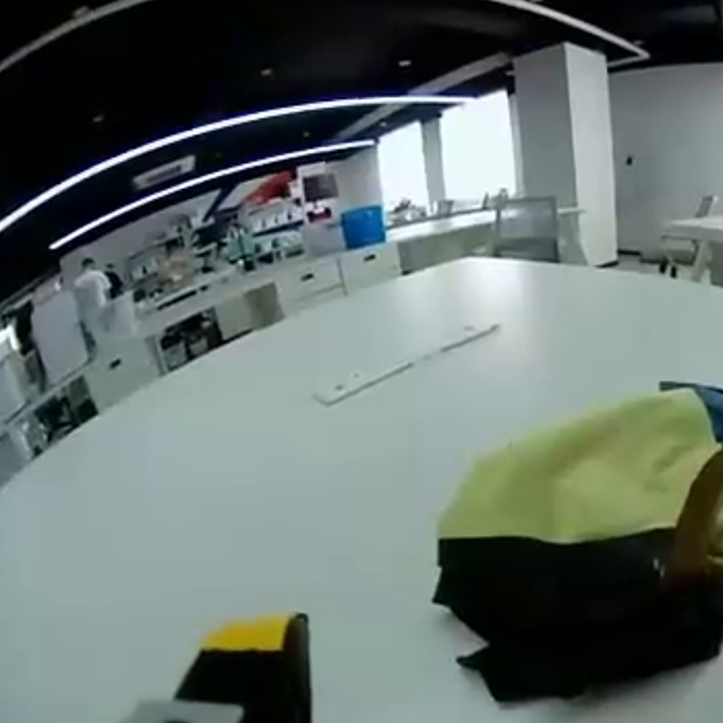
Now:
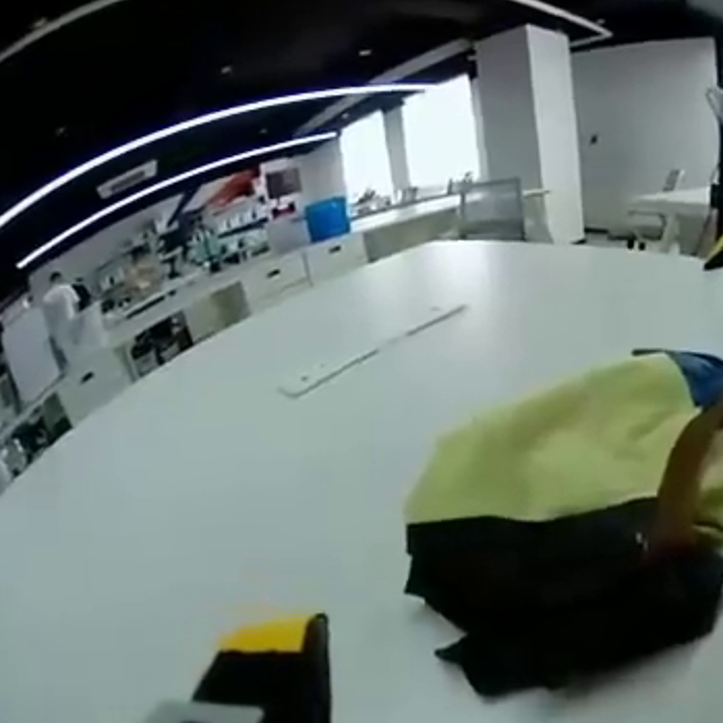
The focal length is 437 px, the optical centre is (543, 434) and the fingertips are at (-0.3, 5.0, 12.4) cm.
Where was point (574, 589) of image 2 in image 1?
[594, 609]
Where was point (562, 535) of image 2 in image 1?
[586, 558]
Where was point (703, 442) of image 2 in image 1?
[722, 477]
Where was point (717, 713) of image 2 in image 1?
out of view
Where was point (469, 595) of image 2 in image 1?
[493, 608]
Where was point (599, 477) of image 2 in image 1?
[623, 505]
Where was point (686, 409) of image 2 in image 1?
[708, 444]
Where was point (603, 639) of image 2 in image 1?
[618, 656]
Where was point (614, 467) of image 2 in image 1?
[637, 496]
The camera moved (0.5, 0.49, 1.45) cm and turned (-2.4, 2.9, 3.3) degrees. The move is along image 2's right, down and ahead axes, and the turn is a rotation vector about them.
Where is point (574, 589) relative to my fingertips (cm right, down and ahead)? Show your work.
Match in image 1: (594, 609)
Lens distortion: small
With the camera's turn undone = (594, 609) rotated by (2.4, -2.9, -3.3) degrees = (580, 585)
Parallax in x = 580 − 574 = 6 px, too small to triangulate
Estimated depth ≈ 19.1 cm
Right of the camera ≈ 1.4 cm
Down from the camera ≈ 7.1 cm
From the fingertips = (right, down, depth) − fingertips = (1.4, 7.1, 19.1) − (-0.3, 5.0, 12.4) = (1.7, 2.1, 6.7) cm
Would the fingertips close on that exact spot? no
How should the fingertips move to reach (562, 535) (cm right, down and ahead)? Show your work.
Match in image 1: (586, 558)
Lens distortion: small
With the camera's turn undone = (586, 558) rotated by (2.4, -2.9, -3.3) degrees = (570, 536)
Parallax in x = 570 − 562 = 8 px, too small to triangulate
Estimated depth ≈ 20.5 cm
Right of the camera = (x − centre x) × depth / focal length = (562 − 543) × 20.5 / 437 = 0.9 cm
Down from the camera = (y − centre y) × depth / focal length = (535 − 434) × 20.5 / 437 = 4.7 cm
From the fingertips = (right, down, depth) − fingertips = (0.9, 4.7, 20.5) − (-0.3, 5.0, 12.4) = (1.2, -0.3, 8.1) cm
Would the fingertips close on that exact spot? no
